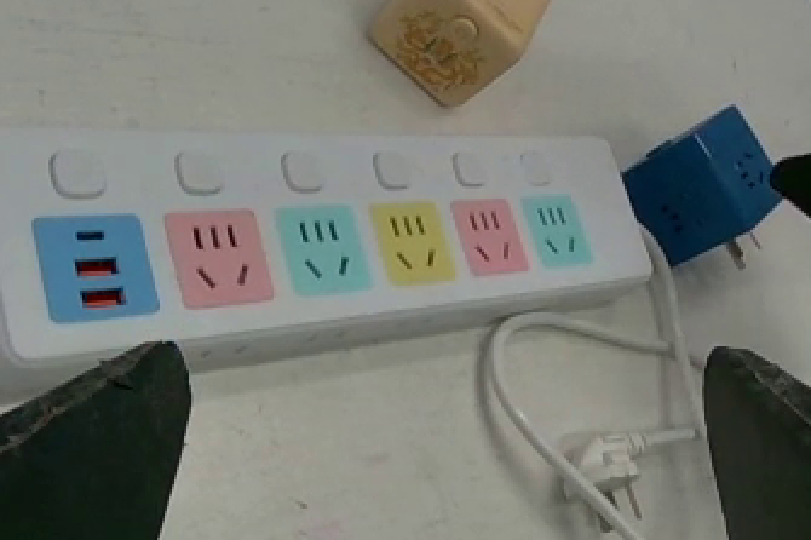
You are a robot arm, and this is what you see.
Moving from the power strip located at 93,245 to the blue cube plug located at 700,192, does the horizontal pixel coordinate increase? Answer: yes
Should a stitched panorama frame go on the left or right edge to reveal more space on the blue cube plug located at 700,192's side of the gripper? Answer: right
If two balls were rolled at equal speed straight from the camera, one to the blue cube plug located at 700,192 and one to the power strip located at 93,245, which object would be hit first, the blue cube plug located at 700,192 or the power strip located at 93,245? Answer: the power strip
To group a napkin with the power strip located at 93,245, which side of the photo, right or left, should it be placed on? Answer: left
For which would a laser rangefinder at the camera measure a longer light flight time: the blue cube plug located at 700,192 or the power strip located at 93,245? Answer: the blue cube plug
